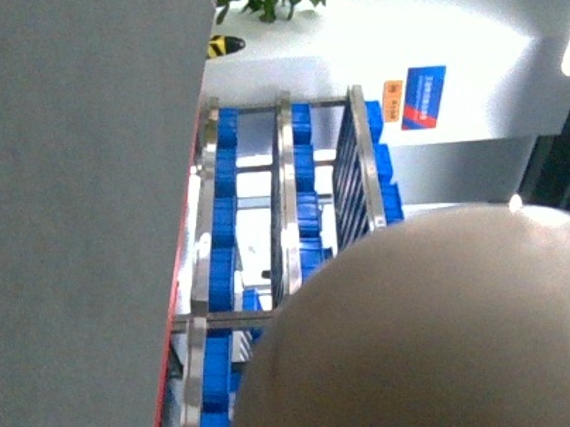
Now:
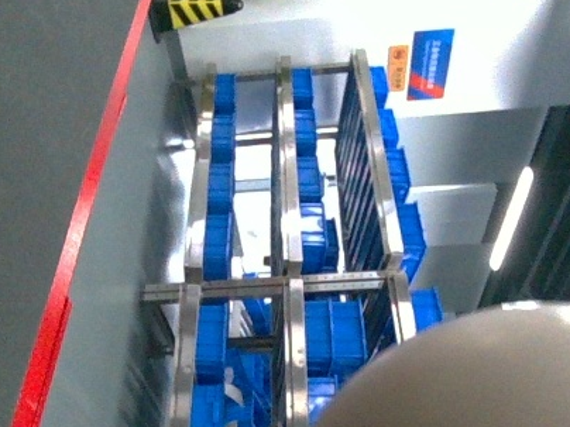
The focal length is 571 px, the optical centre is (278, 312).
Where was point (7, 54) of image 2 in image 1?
[127, 325]
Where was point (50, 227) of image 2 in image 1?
[148, 424]
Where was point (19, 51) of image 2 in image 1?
[131, 316]
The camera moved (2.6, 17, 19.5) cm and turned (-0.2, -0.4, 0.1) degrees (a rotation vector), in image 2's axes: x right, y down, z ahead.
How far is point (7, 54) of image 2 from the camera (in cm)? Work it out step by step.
Match in image 1: (127, 325)
Lens distortion: small
With the camera's turn undone = (127, 325) rotated by (0.2, 0.4, -0.1) degrees = (131, 323)
Shift in y = 323 - 54 = 269 px
Pixels from centre = 323 - 312 = 11 px
Depth = (focal length · move down - pixels from centre · move ahead) / shift = (571 · 17 - 11 · 19.5) / 269 = (9707 - 214.5) / 269 = 9492.5 / 269 = 35.3 cm
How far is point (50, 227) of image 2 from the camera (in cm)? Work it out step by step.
Match in image 1: (148, 424)
Lens distortion: small
With the camera's turn undone = (148, 424) rotated by (0.2, 0.4, -0.1) degrees = (152, 422)
Shift in y = 422 - 227 = 195 px
Pixels from centre = 422 - 312 = 110 px
Depth = (focal length · move down - pixels from centre · move ahead) / shift = (571 · 17 - 110 · 19.5) / 195 = (9707 - 2145) / 195 = 7562 / 195 = 38.8 cm
